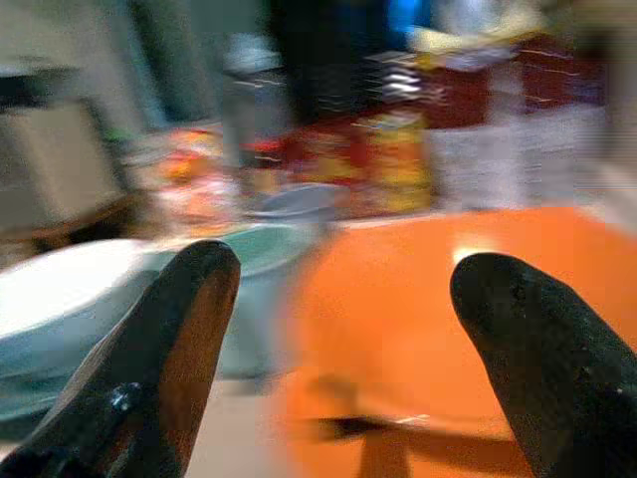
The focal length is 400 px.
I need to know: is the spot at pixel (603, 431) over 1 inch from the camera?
yes
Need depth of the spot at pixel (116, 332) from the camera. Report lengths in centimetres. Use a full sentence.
The z-distance from the camera to the spot at pixel (116, 332) is 6.9 centimetres.
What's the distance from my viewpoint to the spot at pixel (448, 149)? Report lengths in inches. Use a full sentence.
The spot at pixel (448, 149) has a depth from the camera of 16.7 inches.
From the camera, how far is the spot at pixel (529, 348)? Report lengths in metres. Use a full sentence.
The range from the camera to the spot at pixel (529, 348) is 0.072 metres.
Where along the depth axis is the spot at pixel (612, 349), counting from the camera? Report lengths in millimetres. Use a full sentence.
The range from the camera to the spot at pixel (612, 349) is 61 millimetres.
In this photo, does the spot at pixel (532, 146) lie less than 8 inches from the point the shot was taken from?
no
